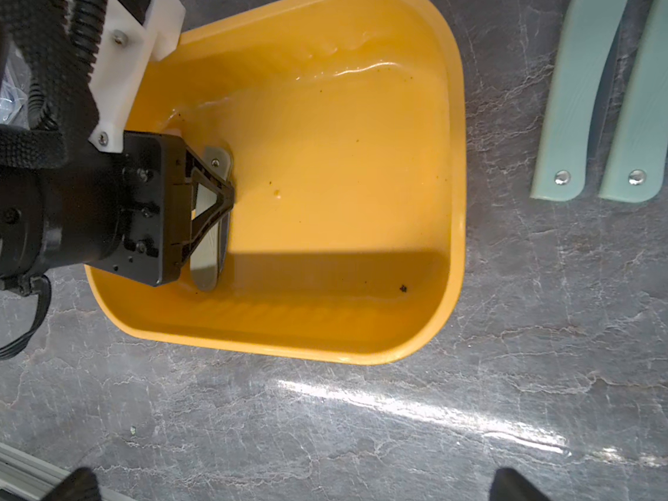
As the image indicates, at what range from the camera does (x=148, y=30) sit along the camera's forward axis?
189 millimetres

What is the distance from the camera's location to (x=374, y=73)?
242 millimetres

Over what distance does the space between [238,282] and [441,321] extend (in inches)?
6.34

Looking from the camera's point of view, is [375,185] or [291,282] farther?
[291,282]

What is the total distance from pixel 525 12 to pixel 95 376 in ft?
1.424

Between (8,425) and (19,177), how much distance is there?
472 millimetres

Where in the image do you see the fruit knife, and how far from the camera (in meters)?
(206, 275), 0.292 meters

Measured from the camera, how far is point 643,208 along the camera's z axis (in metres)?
0.210

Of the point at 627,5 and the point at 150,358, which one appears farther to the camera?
the point at 150,358

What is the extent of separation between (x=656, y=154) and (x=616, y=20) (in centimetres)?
6.0

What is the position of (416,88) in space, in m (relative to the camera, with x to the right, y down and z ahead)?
(0.045, -0.085, 0.236)

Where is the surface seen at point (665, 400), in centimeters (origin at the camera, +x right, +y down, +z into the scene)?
(16.2, 7.0, 21.4)

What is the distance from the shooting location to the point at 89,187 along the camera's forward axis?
168 mm

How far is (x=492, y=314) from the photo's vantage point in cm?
23.8

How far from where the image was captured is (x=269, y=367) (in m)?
0.294

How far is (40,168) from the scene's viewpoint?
0.483 feet

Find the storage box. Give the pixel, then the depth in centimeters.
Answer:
[389,343], 19.7 centimeters

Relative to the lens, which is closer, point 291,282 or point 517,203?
point 517,203

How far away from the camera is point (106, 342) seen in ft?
1.174
